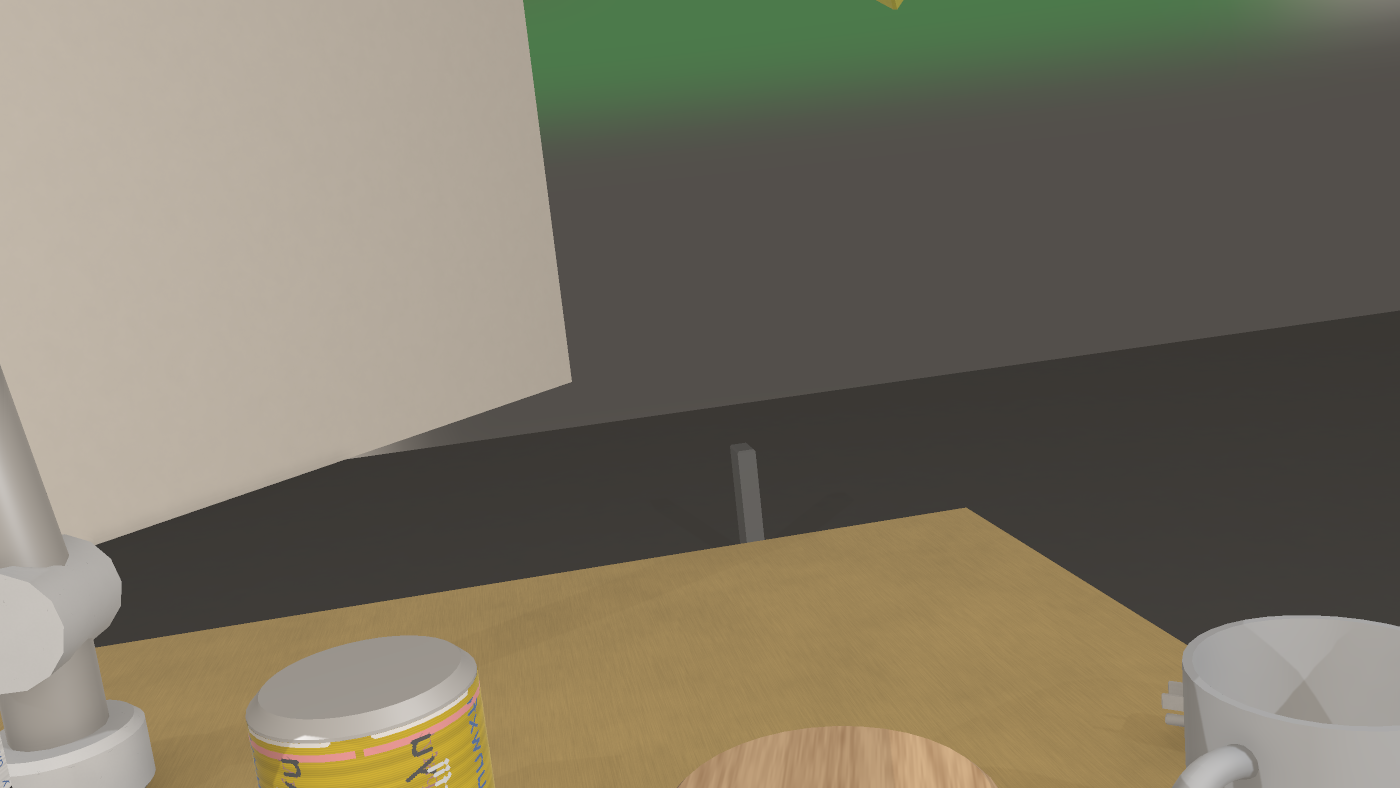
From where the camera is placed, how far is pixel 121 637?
277.9 cm

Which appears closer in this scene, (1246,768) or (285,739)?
(285,739)

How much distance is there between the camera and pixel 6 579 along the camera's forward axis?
1.664 ft

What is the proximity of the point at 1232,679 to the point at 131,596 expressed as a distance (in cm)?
318.8

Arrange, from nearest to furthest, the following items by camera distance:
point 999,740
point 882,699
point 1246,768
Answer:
point 1246,768 < point 999,740 < point 882,699

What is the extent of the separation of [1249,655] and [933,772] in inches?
9.16

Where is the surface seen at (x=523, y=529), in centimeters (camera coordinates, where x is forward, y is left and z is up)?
(331.7, 49.4, -37.9)

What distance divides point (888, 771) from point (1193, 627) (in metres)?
2.18

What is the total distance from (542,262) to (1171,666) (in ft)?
17.02

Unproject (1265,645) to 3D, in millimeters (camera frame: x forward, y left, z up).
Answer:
(406, -193, -86)

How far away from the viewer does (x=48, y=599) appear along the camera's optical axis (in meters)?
0.51

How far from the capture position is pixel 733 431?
428.8cm

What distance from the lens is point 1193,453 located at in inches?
131.75

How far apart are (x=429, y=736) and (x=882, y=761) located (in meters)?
0.15

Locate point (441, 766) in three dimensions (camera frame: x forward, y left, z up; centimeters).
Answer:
(33.1, 7.2, -10.4)

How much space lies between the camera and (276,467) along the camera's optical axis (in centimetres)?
426.0

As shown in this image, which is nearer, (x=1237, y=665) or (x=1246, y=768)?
(x=1246, y=768)

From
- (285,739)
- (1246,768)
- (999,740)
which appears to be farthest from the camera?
(999,740)

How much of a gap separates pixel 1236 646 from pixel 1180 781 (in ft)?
0.28

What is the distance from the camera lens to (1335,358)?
14.485 ft

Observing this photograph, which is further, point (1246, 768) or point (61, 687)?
point (61, 687)

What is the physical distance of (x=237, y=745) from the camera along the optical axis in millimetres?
596

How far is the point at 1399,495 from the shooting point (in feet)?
9.18
